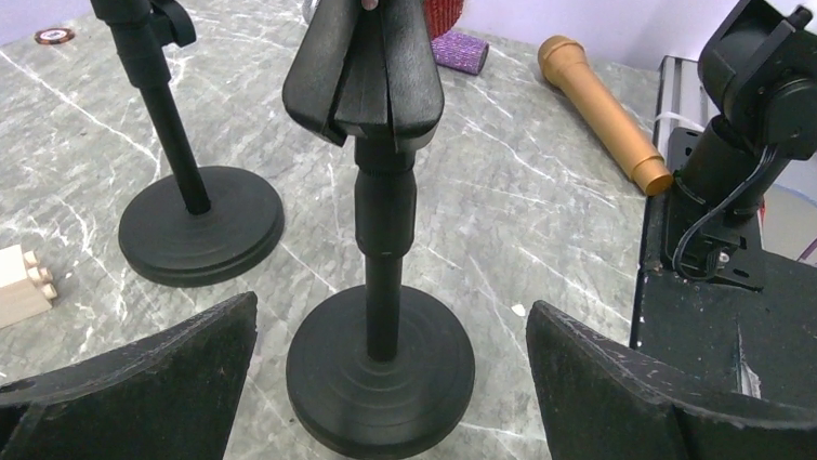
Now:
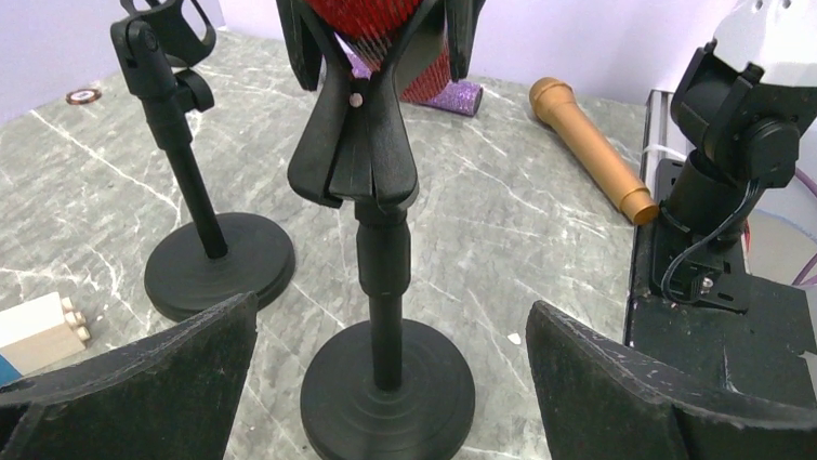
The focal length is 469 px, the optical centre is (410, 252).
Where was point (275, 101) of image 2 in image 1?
[265, 50]
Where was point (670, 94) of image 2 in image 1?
[684, 59]
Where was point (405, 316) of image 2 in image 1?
[403, 282]
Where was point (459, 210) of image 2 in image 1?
[461, 173]
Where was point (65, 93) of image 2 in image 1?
[34, 32]
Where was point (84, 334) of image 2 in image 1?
[51, 293]
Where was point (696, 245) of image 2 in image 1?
[707, 215]
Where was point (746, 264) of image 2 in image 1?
[761, 240]
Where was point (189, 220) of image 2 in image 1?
[169, 172]
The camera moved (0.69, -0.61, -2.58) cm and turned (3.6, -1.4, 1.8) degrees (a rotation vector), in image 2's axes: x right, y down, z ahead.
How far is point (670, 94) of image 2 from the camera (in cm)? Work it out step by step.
In image 1: (684, 59)
Lens distortion: small
With the camera's turn undone = (684, 59) rotated by (-3.6, 1.4, -1.8) degrees = (687, 82)
Disparity in x = 687 - 670 = 17 px
Pixels from centre = 687 - 410 = 277 px
Depth = (focal length * move right - pixels from centre * move ahead) / disparity = (469 * 0.69 - 277 * (-2.58)) / 17 = (323.61 - (-714.66)) / 17 = 1038.27 / 17 = 61.1 cm
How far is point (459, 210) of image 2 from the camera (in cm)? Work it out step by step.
In image 1: (461, 173)
Lens distortion: small
With the camera's turn undone = (461, 173) rotated by (-3.6, 1.4, -1.8) degrees = (470, 201)
Disparity in x = 470 - 459 = 11 px
Pixels from centre = 470 - 410 = 60 px
Depth = (focal length * move right - pixels from centre * move ahead) / disparity = (469 * 0.69 - 60 * (-2.58)) / 11 = (323.61 - (-154.8)) / 11 = 478.41 / 11 = 43.5 cm
